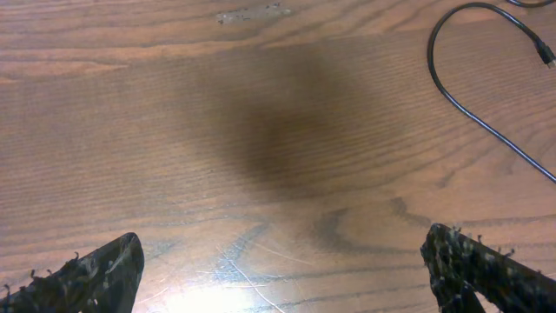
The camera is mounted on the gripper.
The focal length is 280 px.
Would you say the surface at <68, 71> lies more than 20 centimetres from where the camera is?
Yes
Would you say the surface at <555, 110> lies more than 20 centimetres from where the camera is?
Yes
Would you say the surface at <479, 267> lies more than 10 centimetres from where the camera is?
No
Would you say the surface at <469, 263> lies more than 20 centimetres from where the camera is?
No
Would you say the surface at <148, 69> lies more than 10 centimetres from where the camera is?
Yes
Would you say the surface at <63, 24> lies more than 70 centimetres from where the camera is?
No
